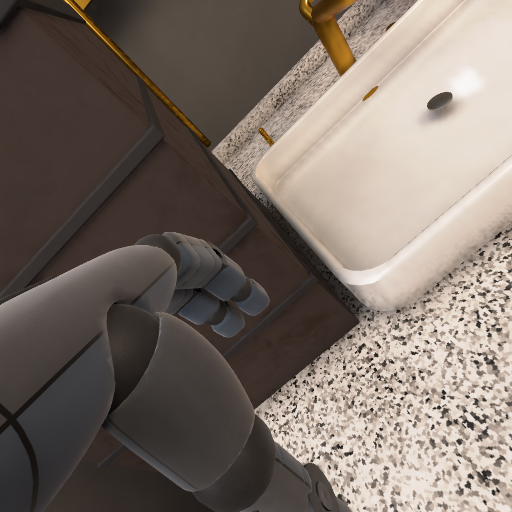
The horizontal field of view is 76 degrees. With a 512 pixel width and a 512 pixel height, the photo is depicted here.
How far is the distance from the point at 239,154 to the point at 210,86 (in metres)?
0.492

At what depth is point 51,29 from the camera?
0.750 feet

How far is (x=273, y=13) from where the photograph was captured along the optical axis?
1297 mm

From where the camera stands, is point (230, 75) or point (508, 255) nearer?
point (508, 255)

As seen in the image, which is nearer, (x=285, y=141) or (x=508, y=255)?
(x=508, y=255)

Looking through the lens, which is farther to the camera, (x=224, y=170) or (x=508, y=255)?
(x=224, y=170)

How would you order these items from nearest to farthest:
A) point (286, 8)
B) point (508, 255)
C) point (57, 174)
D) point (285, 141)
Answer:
1. point (57, 174)
2. point (508, 255)
3. point (285, 141)
4. point (286, 8)

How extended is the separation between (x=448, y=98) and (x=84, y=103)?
1.872 feet

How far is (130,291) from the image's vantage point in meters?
0.078

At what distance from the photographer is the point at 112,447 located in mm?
454

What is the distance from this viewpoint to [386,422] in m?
0.391

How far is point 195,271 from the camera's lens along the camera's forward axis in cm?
12.9

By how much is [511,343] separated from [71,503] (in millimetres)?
1099

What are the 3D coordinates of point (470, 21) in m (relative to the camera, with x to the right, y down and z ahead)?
(0.434, -0.475, 0.663)

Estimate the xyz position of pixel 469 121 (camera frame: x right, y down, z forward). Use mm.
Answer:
(346, -218, 531)

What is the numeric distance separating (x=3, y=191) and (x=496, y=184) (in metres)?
0.479

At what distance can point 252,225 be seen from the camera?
0.328m

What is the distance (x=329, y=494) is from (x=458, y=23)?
904mm

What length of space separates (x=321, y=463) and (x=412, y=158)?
1.620 feet

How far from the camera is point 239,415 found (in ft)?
0.249

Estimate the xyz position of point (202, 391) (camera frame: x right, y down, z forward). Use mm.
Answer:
(-11, 29, 70)

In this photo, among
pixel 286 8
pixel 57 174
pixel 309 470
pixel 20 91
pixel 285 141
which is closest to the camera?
pixel 309 470

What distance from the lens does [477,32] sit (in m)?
0.632
